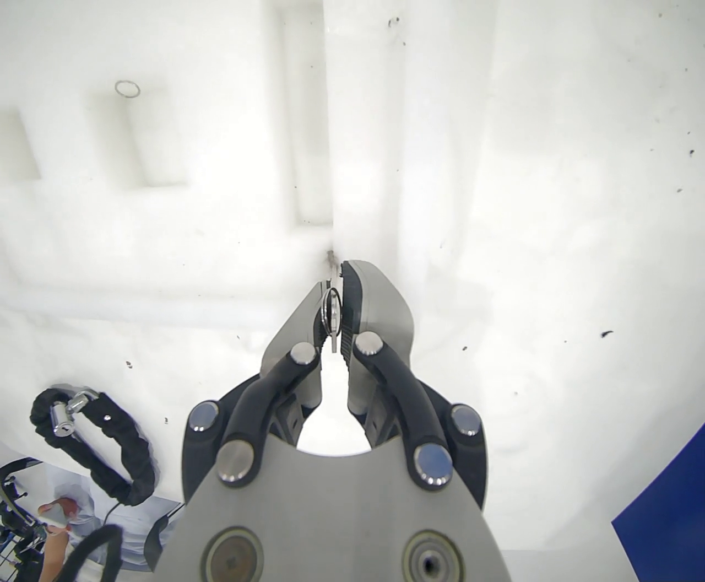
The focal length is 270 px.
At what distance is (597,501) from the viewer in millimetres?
249

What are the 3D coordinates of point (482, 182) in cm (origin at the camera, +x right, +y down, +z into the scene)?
(7.5, -5.3, 14.3)

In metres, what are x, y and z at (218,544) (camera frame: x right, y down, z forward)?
(-0.024, 0.050, 0.045)

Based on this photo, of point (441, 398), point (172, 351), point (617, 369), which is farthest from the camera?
point (172, 351)

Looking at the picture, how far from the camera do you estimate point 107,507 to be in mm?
569

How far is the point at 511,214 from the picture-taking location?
147mm

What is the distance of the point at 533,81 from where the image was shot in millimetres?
120

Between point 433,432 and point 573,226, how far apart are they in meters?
0.153

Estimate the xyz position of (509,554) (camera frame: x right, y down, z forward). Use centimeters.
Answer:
(22.1, 37.4, 31.4)

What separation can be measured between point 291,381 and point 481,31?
0.169 m

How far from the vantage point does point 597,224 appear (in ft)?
0.467

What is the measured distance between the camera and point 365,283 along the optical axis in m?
0.107

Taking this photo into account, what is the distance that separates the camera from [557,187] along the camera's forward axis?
0.138 meters

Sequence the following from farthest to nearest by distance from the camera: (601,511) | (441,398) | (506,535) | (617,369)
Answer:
1. (506,535)
2. (601,511)
3. (617,369)
4. (441,398)

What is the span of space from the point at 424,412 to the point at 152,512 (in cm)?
90.4

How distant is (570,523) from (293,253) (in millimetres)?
440

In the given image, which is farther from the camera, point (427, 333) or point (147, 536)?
point (147, 536)

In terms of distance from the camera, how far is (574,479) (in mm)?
237

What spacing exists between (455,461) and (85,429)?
487mm

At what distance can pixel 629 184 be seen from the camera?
131 mm

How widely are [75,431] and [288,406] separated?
479mm

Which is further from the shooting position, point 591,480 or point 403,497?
point 591,480

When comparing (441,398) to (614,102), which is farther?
(614,102)
